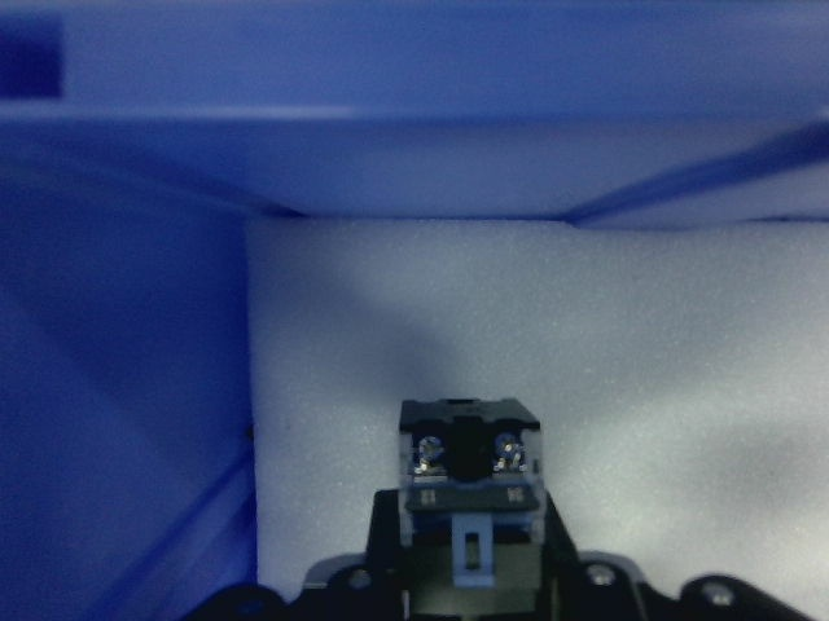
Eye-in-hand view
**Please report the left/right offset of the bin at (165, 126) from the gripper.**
My estimate is 3.9 centimeters left.

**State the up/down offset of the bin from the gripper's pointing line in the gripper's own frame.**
The bin is 8.8 centimeters up.

